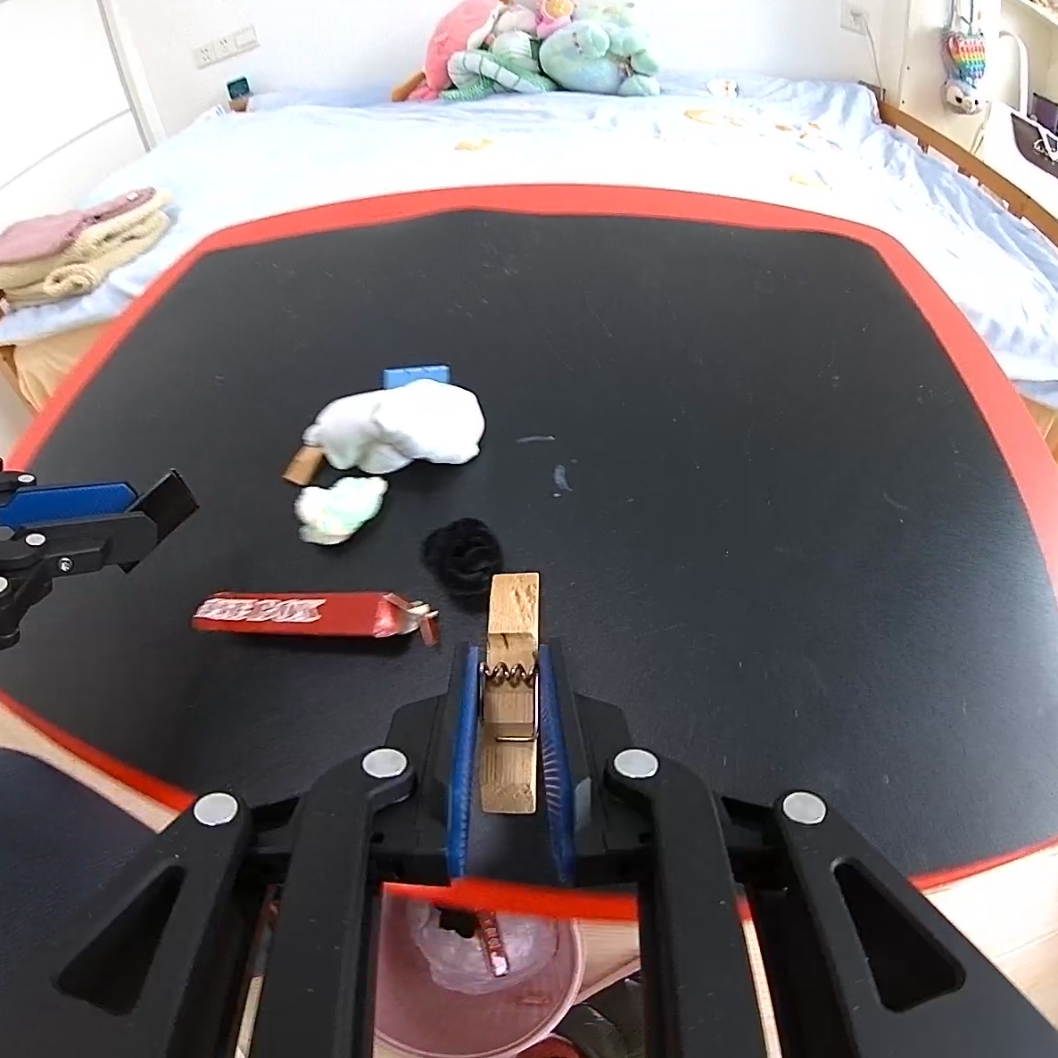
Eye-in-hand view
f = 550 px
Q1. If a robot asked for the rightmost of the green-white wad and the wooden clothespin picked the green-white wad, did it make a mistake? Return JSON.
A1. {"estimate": "yes"}

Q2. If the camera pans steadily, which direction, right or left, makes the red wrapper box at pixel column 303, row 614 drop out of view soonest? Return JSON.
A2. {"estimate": "right"}

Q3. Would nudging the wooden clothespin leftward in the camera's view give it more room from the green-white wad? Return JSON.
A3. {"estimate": "no"}

